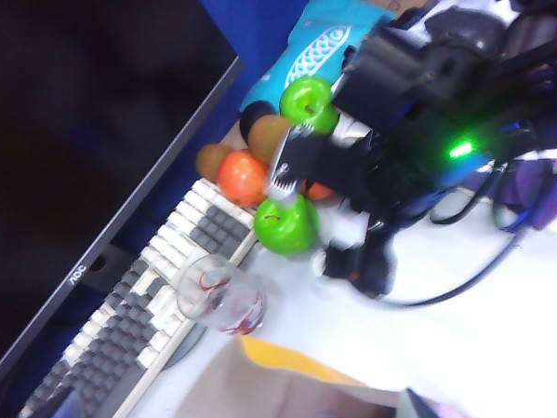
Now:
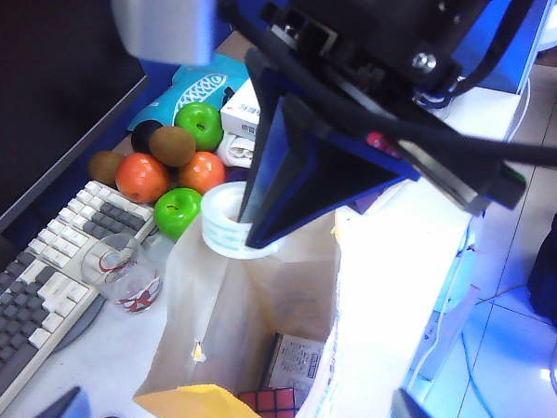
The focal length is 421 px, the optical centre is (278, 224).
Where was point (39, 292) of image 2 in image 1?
[148, 307]
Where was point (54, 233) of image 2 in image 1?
[164, 240]
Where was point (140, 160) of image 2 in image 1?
[240, 160]
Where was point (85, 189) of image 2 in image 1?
[192, 190]
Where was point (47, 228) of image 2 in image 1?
[158, 235]
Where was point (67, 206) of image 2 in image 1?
[176, 209]
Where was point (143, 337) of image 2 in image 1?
hidden
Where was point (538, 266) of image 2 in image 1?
out of view
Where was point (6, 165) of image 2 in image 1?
[84, 195]
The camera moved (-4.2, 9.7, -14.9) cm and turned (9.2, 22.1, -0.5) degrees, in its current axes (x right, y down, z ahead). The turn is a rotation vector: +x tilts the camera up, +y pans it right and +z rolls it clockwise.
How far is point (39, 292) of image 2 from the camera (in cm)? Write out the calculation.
Same point in image 1: (148, 307)
Lens distortion: small
Corrected for the turn = (148, 307) rotated by (-9.2, -22.1, 0.5) degrees = (-82, 409)
Parallax in x = -82 - 39 = -121 px
Pixels from centre = -82 - 278 = -360 px
Depth = (focal length * move right - pixels from centre * move ahead) / parallax = (421 * (-4.2) - (-360) * (-14.9)) / (-121) = (-1768.2 - 5364) / (-121) = -7132.2 / (-121) = 58.9 cm
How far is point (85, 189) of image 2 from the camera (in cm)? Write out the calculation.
Same point in image 1: (192, 190)
Lens distortion: small
Corrected for the turn = (192, 190) rotated by (-9.2, -22.1, 0.5) degrees = (-2, 257)
Parallax in x = -2 - 85 = -87 px
Pixels from centre = -2 - 278 = -280 px
Depth = (focal length * move right - pixels from centre * move ahead) / parallax = (421 * (-4.2) - (-280) * (-14.9)) / (-87) = (-1768.2 - 4172) / (-87) = -5940.2 / (-87) = 68.3 cm
